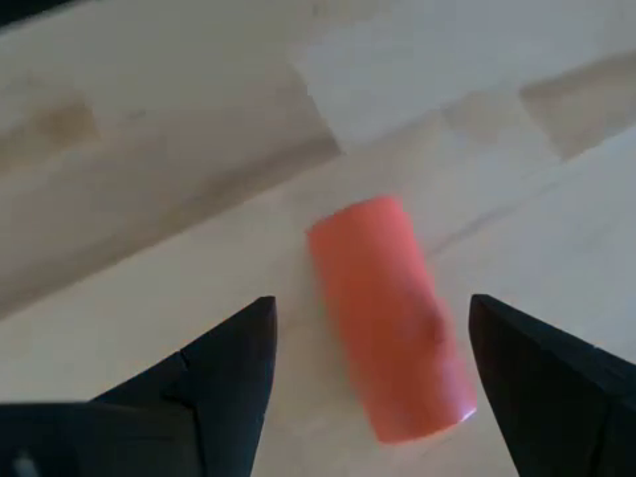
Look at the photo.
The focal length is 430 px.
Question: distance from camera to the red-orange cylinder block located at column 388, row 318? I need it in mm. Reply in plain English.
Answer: Approximately 125 mm.

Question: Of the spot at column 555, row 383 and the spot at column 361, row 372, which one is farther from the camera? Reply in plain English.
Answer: The spot at column 361, row 372 is further away.

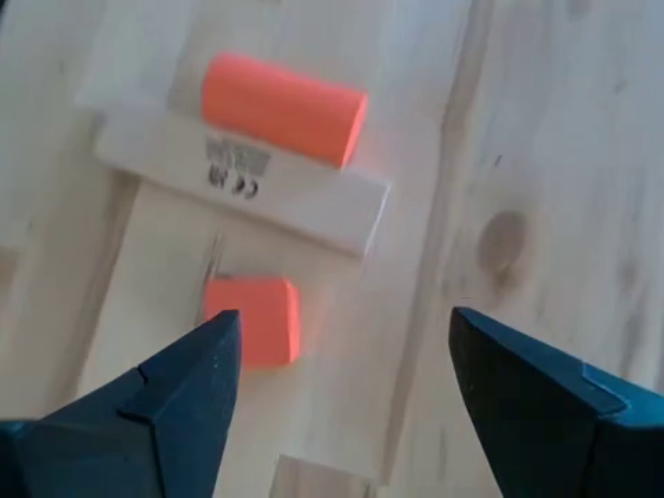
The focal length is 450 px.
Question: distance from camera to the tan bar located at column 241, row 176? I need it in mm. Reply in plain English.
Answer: Approximately 182 mm.

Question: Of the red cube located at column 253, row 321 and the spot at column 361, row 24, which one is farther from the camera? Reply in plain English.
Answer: The spot at column 361, row 24 is further away.

